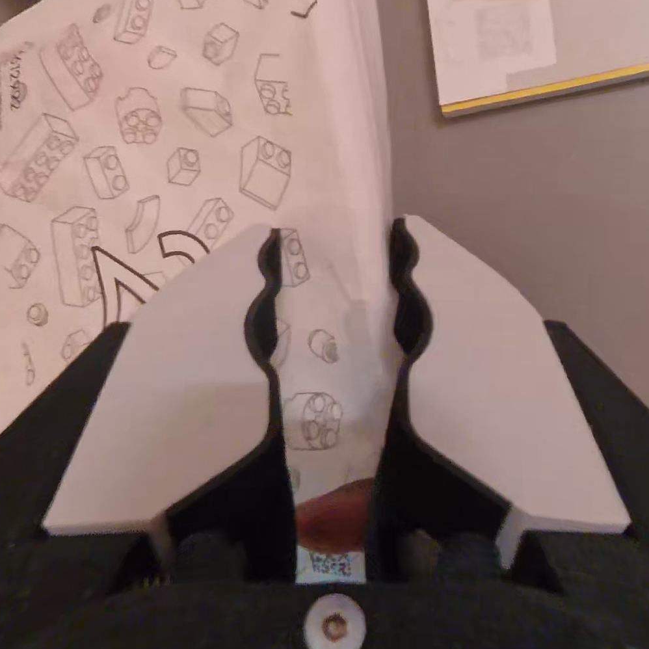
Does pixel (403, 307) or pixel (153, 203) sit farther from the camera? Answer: pixel (153, 203)
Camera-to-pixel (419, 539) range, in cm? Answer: 15.1 cm
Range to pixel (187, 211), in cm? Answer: 15.2 cm
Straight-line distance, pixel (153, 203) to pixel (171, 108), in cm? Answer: 2.8 cm
